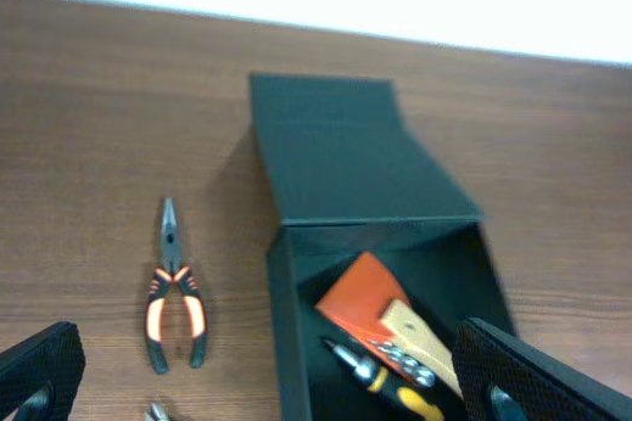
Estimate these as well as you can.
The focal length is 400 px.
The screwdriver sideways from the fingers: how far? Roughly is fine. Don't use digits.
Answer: right by ten centimetres
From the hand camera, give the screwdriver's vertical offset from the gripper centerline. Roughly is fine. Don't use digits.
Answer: down by twenty-three centimetres
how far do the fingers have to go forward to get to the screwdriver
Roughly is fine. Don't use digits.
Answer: seventeen centimetres
